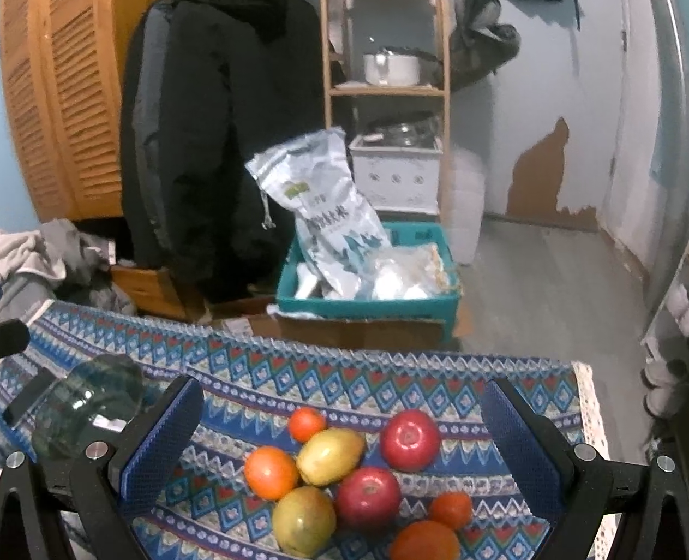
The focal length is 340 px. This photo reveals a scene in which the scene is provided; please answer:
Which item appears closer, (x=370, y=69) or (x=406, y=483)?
(x=406, y=483)

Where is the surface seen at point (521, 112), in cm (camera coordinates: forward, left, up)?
(125.8, -81.4, 77.6)

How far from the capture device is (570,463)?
6.0 centimetres

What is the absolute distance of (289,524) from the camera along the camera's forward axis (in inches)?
9.88

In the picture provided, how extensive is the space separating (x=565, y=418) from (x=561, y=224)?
153.7 centimetres

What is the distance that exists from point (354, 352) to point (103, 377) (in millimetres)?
418

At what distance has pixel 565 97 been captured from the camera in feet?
3.76

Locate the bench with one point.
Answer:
(412, 375)

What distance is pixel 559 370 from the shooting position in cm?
39.5

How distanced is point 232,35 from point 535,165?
1437 millimetres

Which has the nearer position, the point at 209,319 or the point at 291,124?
the point at 291,124

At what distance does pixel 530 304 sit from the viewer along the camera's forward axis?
1.08 meters

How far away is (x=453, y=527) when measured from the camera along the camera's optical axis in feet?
0.84

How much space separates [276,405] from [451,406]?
0.24 meters

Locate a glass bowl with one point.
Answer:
(90, 407)

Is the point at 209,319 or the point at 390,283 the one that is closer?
the point at 390,283

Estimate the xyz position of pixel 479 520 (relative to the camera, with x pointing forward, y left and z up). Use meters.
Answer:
(0.281, -0.151, -0.266)

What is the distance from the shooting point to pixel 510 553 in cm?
23.7

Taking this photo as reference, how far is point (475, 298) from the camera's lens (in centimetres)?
113.4
